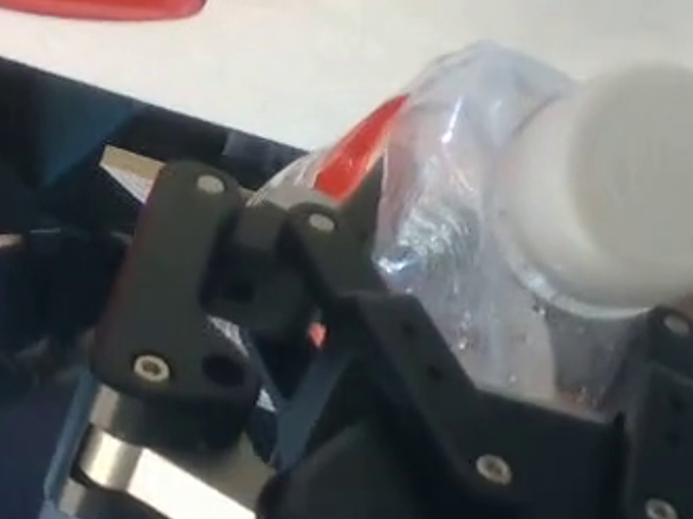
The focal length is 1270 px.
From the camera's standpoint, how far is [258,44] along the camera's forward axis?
56.6 cm

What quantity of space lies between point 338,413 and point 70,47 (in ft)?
1.856

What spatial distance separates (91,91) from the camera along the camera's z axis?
7.292 ft

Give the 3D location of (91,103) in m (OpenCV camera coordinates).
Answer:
(-0.442, -0.268, 2.229)

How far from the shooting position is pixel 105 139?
7.398ft

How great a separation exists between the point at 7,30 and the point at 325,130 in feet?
0.603

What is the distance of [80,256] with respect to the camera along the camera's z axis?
124.65 inches

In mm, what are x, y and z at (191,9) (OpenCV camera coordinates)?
(-58, -93, 487)

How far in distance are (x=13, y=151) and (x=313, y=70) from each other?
170.2 centimetres

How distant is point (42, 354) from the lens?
3172mm

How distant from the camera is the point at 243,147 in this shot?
1.663 metres

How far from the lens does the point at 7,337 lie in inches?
122.10

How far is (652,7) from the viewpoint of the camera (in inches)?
15.56
